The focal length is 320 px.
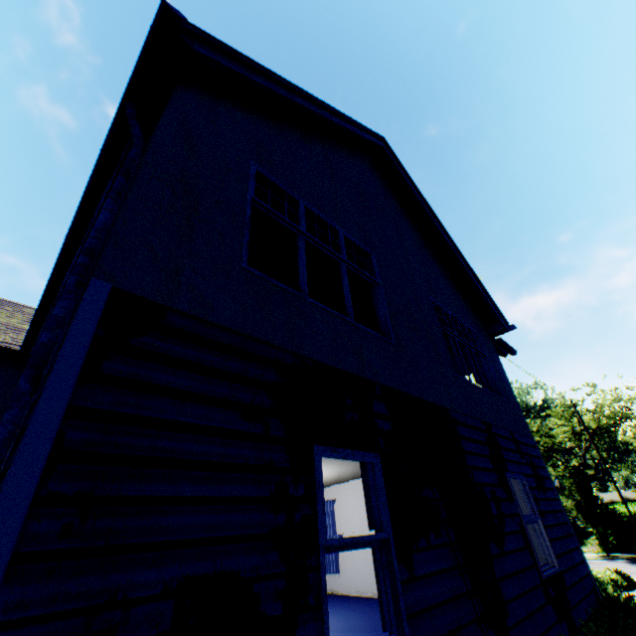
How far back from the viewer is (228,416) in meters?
2.55

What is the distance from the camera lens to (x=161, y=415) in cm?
220

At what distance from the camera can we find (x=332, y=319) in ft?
13.9

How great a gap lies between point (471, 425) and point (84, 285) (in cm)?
625

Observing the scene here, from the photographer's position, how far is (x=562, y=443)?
38.0 metres

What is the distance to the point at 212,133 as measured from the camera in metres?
4.20

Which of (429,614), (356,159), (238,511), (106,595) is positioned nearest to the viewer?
(106,595)

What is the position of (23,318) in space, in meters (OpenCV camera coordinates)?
(-11.70, 0.02, 12.62)

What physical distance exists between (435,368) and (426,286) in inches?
101

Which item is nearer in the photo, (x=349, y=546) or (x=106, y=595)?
(x=106, y=595)

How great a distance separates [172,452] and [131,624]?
84 centimetres

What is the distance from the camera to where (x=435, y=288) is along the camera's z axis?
8289 millimetres

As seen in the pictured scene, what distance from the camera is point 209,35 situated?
4039 millimetres

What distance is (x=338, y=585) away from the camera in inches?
425

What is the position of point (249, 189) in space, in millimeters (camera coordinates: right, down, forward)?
(-901, -1704, 4211)

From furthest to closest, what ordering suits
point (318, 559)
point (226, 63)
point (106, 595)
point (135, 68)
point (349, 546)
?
point (226, 63) > point (135, 68) > point (349, 546) > point (318, 559) > point (106, 595)

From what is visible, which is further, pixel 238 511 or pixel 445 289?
pixel 445 289

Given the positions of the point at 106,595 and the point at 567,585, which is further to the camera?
the point at 567,585

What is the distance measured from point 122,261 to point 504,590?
235 inches

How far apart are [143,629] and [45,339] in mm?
1996

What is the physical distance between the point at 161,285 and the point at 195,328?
448 millimetres

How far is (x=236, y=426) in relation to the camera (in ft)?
8.39

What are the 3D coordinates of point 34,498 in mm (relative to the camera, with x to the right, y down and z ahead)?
(-1432, 910, 1604)
